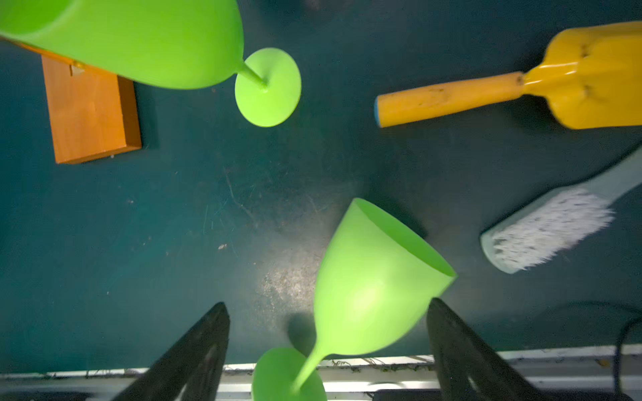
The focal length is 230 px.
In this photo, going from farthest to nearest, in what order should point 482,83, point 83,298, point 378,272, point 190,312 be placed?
point 83,298 → point 190,312 → point 482,83 → point 378,272

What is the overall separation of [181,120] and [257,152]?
0.10 meters

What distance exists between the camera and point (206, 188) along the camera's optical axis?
257 millimetres

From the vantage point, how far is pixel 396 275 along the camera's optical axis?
0.13 m

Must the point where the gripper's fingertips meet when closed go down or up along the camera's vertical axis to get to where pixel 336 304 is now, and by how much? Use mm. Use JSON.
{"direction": "down", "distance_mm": 19}

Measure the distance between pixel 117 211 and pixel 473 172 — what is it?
1.339 ft

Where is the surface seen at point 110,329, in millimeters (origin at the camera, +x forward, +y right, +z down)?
(302, -285, 183)

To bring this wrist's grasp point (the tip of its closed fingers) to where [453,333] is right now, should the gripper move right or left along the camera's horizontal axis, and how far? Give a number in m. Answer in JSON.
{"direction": "right", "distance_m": 0.045}

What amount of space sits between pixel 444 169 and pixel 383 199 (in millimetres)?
58

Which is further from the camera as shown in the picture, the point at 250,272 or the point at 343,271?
the point at 250,272

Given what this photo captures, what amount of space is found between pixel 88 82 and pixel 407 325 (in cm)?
40.4

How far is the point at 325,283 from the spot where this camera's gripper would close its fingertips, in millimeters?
54

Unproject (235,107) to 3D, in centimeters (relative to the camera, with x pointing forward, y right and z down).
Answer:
(24.4, -9.5, -7.7)

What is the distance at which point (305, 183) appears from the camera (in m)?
0.23

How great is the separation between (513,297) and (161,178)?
0.38 meters

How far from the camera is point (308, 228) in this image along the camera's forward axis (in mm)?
229

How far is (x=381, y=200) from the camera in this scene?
0.693 ft

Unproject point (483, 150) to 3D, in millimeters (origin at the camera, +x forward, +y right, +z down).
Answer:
(190, 135, -26)

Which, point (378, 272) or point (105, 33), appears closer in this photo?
point (105, 33)

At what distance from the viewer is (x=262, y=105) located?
23.5 cm

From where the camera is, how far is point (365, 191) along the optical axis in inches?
8.44

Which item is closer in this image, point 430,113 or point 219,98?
point 430,113

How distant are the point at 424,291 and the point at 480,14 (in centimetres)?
21.1

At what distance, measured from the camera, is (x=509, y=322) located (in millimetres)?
191

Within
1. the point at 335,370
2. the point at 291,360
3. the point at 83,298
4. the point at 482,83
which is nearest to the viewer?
the point at 482,83

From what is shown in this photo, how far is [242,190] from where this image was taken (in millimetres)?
246

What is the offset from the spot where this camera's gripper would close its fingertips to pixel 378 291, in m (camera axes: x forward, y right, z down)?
(0.033, 0.032, 0.007)
